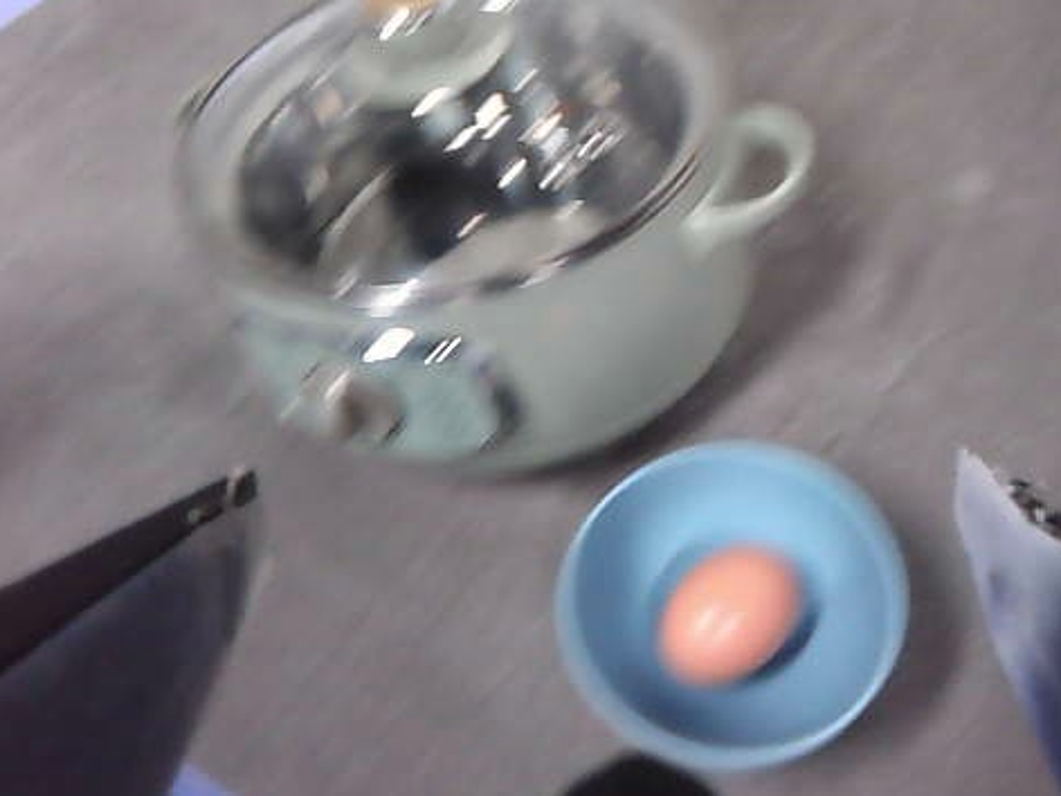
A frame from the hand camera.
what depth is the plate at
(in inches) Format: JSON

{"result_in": 15.1}

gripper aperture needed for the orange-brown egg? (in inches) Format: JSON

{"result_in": 2.3}

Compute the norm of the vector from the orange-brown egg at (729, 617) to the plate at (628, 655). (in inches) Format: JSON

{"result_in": 1.7}

